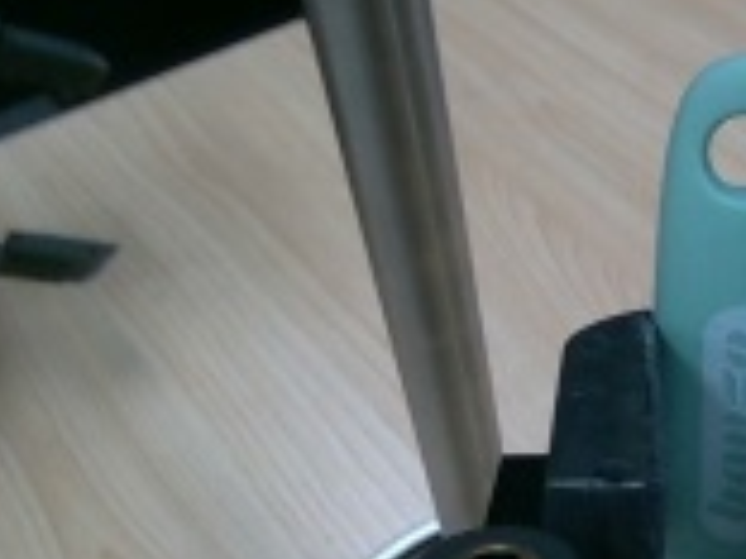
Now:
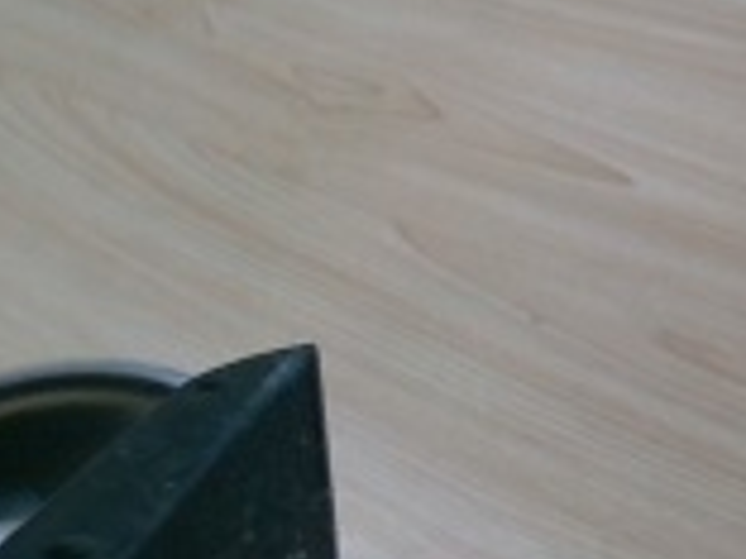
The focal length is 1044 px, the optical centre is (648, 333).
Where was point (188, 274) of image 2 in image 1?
hidden
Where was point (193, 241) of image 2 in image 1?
hidden
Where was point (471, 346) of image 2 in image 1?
out of view
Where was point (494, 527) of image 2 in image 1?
out of view
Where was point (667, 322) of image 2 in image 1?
out of view
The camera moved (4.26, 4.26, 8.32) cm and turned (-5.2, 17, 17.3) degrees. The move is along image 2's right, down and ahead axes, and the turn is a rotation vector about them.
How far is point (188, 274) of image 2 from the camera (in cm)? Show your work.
Match in image 1: hidden, so can't triangulate
Depth ≈ 31.3 cm
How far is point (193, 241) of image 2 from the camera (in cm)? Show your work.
Match in image 1: hidden, so can't triangulate
Depth ≈ 32.1 cm
